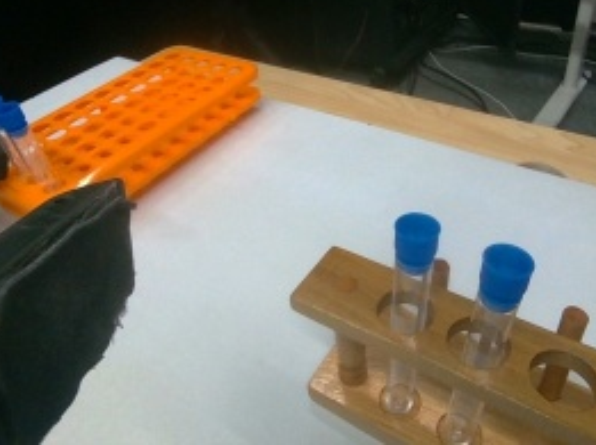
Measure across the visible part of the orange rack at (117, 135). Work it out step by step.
True size ≈ 24.9 cm
Edge pixels: (2, 205), (255, 64)
Size in the image = √((255 - 2)² + (205 - 64)²) = 290 px
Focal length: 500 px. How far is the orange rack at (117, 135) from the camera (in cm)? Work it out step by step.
Depth = focal length · true size / size in the image = 500 · 24.9 / 290 = 42.9 cm
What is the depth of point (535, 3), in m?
1.98
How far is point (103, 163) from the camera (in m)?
0.38
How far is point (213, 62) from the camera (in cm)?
50.6
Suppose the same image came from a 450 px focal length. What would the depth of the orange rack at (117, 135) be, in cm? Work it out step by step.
Depth = focal length · true size / size in the image = 450 · 24.9 / 290 = 38.6 cm
